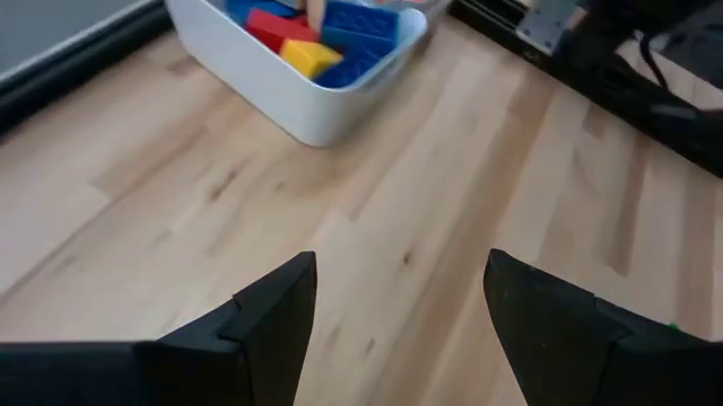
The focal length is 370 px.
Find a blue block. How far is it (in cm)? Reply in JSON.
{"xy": [357, 26], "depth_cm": 30.7}
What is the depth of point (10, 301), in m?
0.22
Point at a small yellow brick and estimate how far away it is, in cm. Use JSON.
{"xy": [307, 55], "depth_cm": 27.1}
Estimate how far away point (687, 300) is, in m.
0.34
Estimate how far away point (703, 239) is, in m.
0.39
